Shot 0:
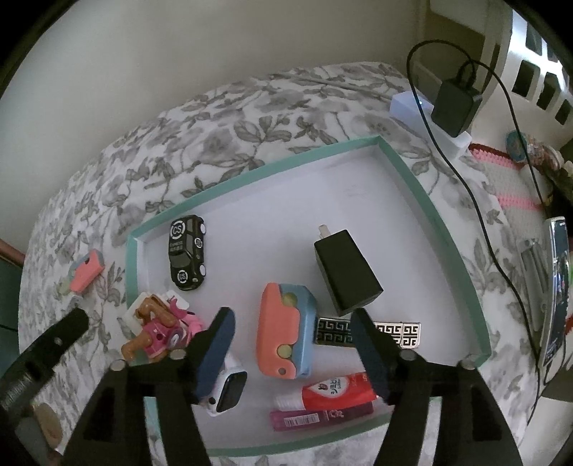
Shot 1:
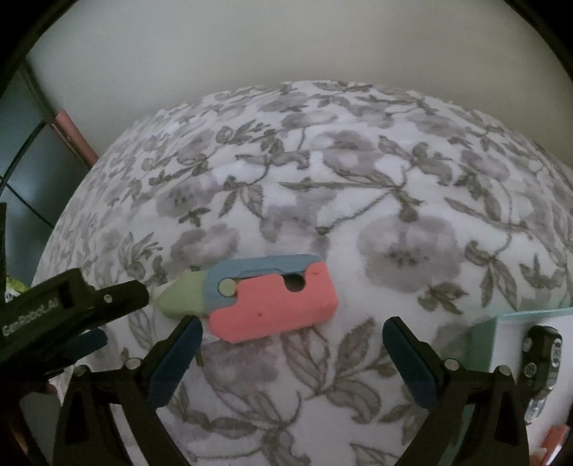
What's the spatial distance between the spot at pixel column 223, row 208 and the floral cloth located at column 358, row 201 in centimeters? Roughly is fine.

11 cm

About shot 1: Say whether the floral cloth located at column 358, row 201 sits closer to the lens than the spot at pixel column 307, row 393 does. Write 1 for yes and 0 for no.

0

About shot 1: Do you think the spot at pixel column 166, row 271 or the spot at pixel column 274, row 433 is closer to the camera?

the spot at pixel column 274, row 433

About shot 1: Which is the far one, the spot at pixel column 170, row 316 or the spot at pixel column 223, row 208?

the spot at pixel column 223, row 208

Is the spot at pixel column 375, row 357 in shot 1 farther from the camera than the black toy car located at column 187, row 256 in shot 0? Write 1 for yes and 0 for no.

0

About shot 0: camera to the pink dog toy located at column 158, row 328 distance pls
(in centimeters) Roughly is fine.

13 cm

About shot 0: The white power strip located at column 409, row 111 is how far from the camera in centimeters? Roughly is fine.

21 cm

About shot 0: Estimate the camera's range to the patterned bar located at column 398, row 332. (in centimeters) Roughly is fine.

14 cm

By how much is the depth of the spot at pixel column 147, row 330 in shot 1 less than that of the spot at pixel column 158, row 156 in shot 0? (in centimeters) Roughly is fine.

13 cm

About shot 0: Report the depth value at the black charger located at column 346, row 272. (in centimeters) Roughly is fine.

14 cm

